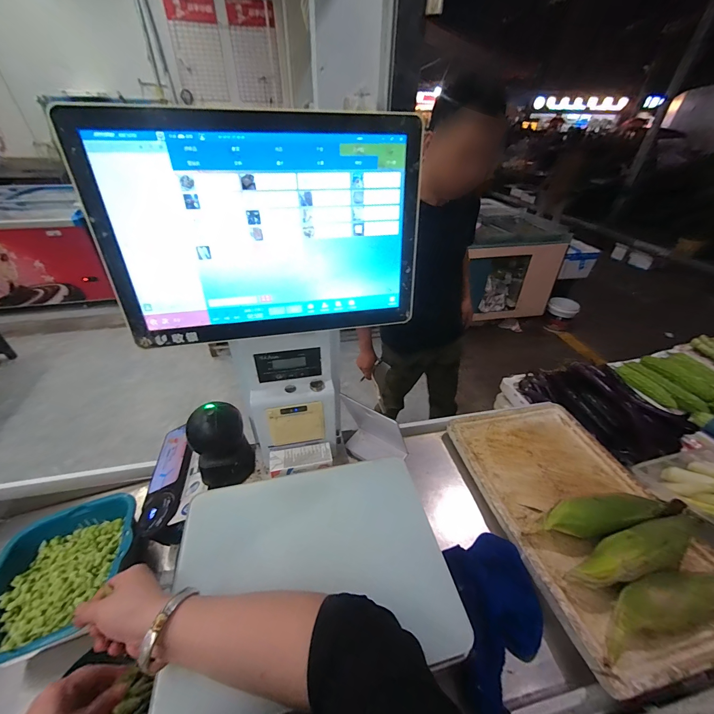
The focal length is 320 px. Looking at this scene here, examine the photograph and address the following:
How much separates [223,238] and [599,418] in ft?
3.850

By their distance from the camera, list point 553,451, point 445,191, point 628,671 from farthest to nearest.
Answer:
point 445,191 > point 553,451 > point 628,671

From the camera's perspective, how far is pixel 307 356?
1.683 ft

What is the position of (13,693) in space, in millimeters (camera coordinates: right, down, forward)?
(-518, 506, 475)

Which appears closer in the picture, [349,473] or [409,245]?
[409,245]

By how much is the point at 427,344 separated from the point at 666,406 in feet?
3.211

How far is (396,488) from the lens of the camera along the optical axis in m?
0.496

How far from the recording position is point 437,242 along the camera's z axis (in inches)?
47.88

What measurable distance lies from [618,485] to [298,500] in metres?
0.748

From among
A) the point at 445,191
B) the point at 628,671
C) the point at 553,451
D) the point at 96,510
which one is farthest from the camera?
the point at 445,191

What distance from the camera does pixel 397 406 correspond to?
1740 mm

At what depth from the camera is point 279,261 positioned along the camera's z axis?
1.300 ft

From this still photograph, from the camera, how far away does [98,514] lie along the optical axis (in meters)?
0.637

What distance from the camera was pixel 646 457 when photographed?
92.9 cm

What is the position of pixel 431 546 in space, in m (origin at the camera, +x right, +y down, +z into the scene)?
(0.102, 0.260, 0.432)

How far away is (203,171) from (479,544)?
2.499ft

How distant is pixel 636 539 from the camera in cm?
55.4

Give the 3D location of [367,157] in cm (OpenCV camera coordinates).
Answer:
(1.2, -23.2, 36.6)

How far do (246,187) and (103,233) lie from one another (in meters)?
0.162

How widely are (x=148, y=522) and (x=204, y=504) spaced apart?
20.8 centimetres

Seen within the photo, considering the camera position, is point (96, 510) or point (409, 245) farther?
point (96, 510)

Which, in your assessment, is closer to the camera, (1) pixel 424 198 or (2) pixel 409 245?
(2) pixel 409 245

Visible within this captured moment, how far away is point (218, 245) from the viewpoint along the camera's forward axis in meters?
0.374
